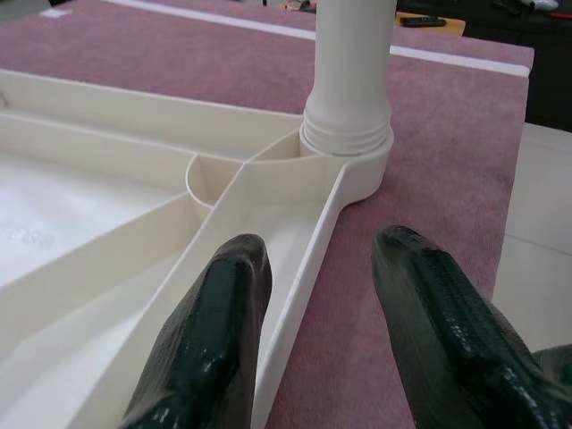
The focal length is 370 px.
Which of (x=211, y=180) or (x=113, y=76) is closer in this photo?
(x=211, y=180)

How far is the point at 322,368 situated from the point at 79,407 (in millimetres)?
103

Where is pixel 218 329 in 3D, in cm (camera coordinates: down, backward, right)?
(1.9, -6.0, -1.2)

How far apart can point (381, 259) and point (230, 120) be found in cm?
21.7

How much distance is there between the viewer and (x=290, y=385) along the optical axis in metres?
0.174

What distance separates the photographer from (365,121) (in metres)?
0.225

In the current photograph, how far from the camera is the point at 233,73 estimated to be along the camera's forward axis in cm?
41.1

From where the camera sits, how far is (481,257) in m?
0.229

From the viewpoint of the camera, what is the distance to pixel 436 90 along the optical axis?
39.7 cm

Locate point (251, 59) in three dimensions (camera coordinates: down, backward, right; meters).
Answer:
(-0.184, -0.436, -0.045)

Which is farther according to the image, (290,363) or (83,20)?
(83,20)

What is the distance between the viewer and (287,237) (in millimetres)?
225

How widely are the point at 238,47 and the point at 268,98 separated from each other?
0.140m

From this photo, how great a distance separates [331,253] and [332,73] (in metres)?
0.110

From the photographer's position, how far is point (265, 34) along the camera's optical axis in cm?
48.7

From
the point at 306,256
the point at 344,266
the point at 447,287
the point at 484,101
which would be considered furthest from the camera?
the point at 484,101

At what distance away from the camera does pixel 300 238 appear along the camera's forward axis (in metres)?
0.224

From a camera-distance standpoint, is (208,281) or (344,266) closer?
(208,281)

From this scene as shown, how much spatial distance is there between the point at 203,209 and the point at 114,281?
0.209ft

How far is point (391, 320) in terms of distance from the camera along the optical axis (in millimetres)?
84

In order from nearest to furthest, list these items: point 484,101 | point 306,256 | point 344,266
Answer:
1. point 306,256
2. point 344,266
3. point 484,101

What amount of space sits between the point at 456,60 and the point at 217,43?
0.993 ft

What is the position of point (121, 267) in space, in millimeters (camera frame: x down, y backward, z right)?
(31, -205, -95)
